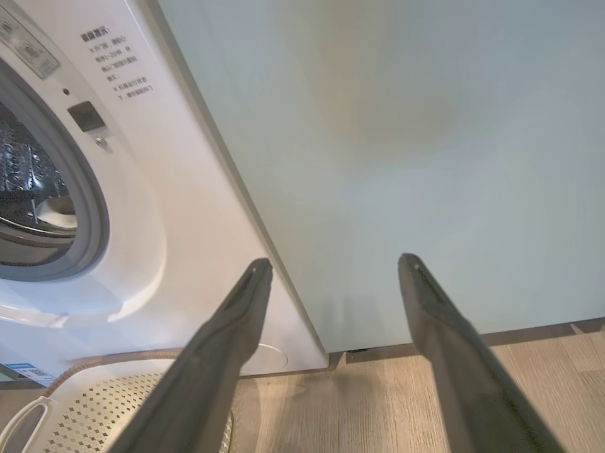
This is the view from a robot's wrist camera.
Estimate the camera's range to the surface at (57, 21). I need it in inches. Maybe 8.2 inches.
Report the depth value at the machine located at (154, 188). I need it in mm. 293 millimetres or so.
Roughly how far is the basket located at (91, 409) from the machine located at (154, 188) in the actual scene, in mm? Estimated: 488 millimetres.
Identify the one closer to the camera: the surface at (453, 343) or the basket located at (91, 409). Pretty sure it's the surface at (453, 343).
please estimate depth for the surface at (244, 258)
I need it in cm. Roughly 34.6 centimetres from the viewpoint.
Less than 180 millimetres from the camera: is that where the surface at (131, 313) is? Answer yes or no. No.
